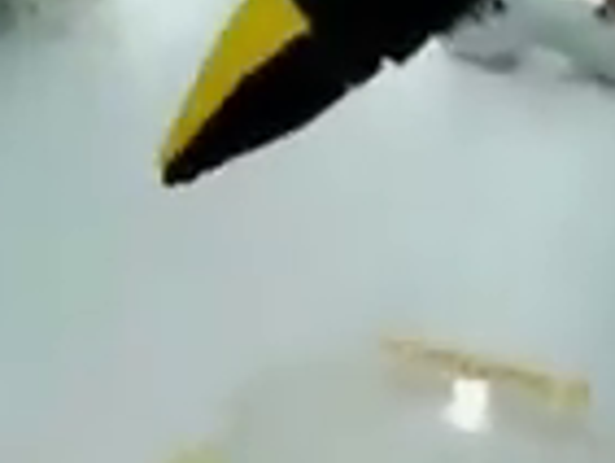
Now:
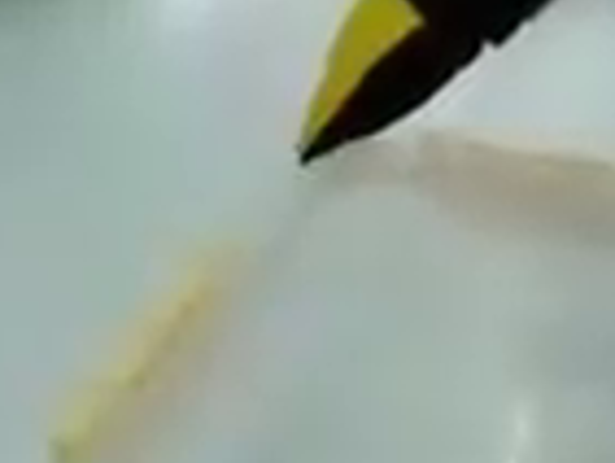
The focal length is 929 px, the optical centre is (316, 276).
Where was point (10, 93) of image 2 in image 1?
out of view
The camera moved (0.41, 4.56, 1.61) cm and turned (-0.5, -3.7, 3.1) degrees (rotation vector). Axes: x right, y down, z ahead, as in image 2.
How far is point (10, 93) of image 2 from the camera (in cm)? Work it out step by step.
Match in image 1: out of view, so can't triangulate
Depth by eye ≈ 43.6 cm
